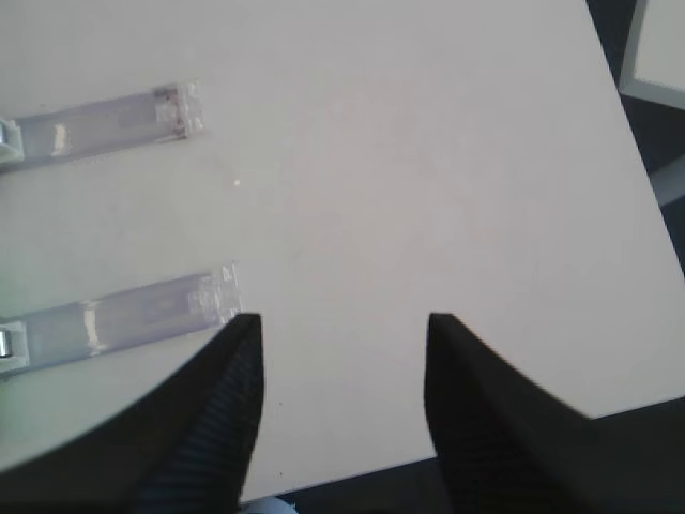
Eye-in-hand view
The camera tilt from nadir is 11°.
